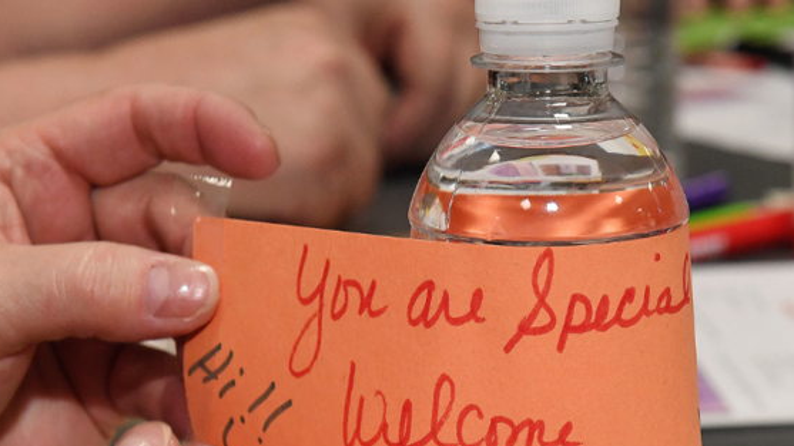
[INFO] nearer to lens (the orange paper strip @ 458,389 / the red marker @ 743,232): orange paper strip
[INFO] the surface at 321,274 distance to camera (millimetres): 362
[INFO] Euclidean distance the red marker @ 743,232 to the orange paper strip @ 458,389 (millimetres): 389
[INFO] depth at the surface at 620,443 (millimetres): 341
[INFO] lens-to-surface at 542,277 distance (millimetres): 335
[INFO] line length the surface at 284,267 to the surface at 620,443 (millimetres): 89
